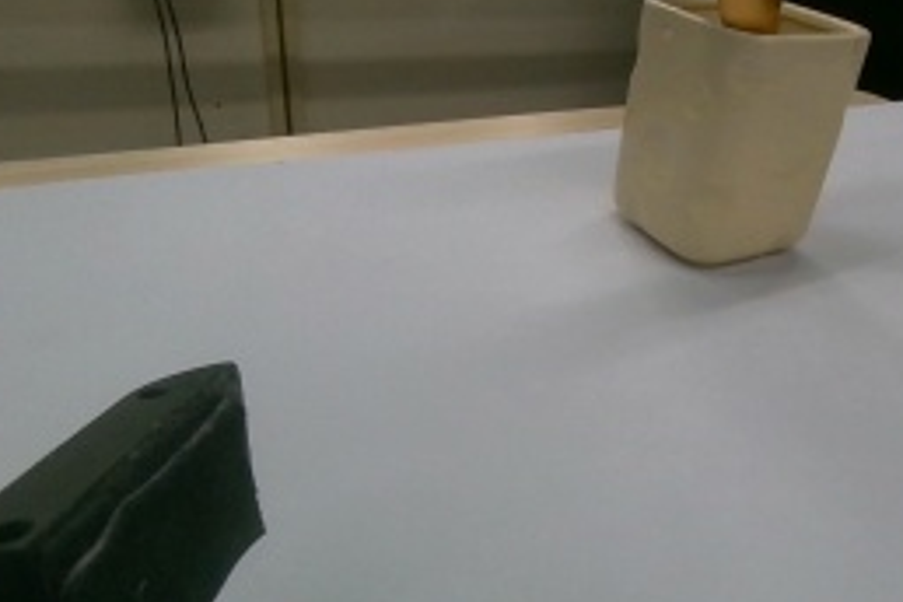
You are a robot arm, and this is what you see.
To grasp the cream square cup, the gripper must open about 9.7 cm.
